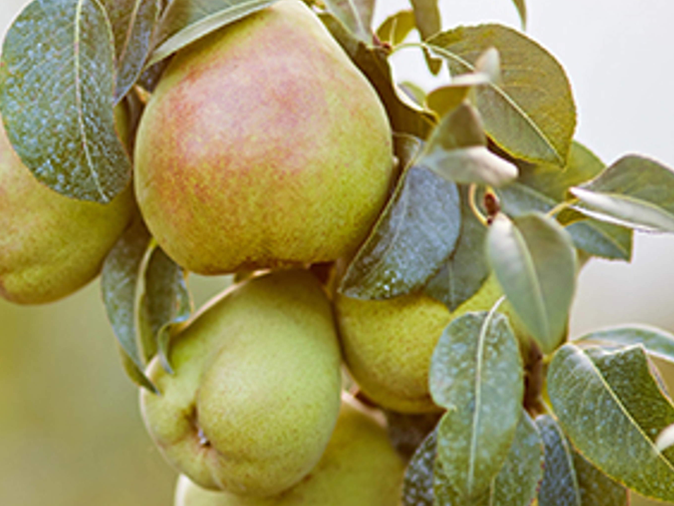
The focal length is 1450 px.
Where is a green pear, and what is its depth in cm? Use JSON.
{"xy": [263, 148], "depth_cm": 39.8}
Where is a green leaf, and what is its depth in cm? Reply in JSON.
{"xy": [63, 96], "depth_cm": 40.5}
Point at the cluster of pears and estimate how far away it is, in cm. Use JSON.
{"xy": [262, 343], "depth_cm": 42.7}
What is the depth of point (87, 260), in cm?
44.8
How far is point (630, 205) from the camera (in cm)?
38.5
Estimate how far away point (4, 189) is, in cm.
44.0
